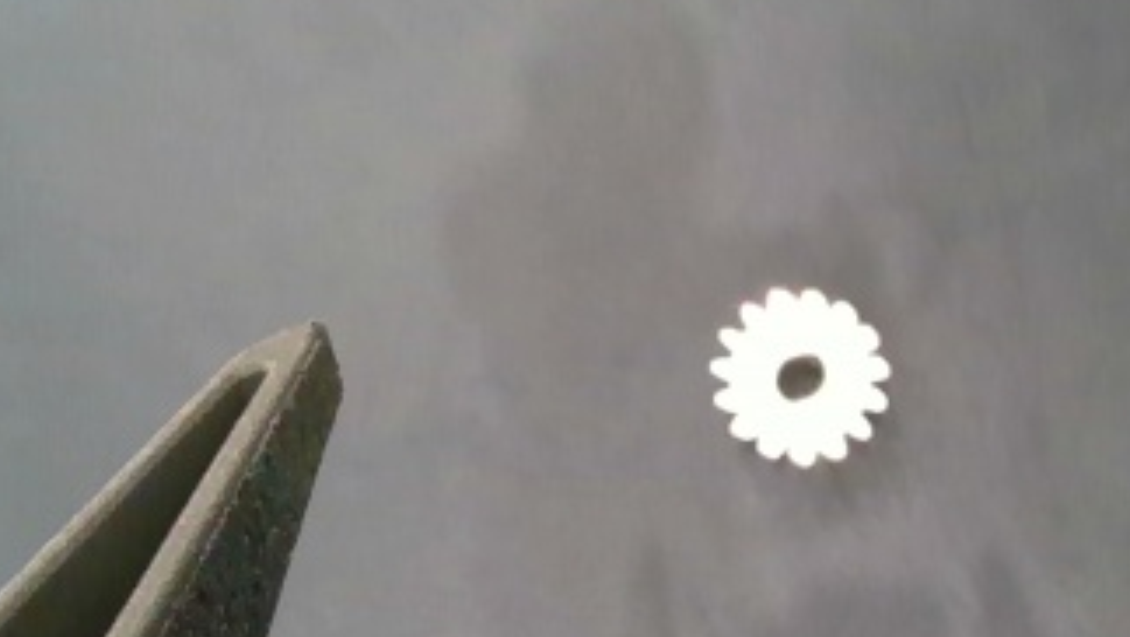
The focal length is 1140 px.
Prompt: Is the smaller gear at pixel (802, 369) small enough across to fit a 1 inch opening? Write 1 for yes and 0 for no.
Response: 0

Prompt: From the camera, how far is the smaller gear at pixel (802, 369)? A rough figure will do.
Response: About 14 inches

